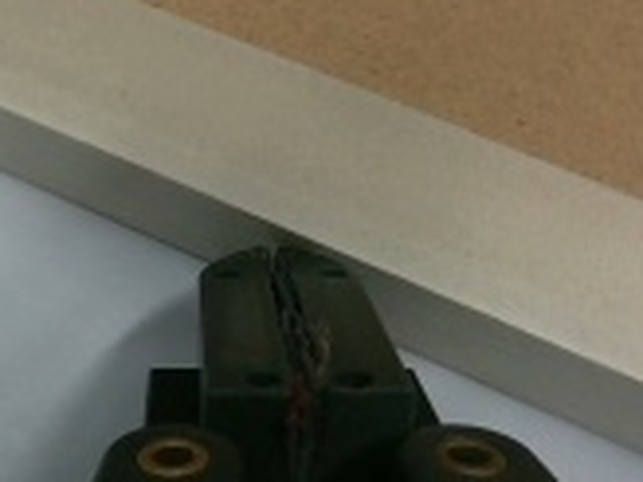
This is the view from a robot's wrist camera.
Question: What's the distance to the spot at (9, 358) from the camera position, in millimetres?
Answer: 117 millimetres

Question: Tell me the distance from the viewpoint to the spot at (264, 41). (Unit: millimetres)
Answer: 163 millimetres

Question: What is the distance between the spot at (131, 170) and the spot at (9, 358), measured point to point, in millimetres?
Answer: 33 millimetres

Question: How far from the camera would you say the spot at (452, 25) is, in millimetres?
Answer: 172 millimetres

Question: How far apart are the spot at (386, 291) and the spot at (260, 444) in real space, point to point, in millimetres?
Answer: 42 millimetres

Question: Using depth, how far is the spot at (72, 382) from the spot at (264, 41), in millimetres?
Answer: 78 millimetres

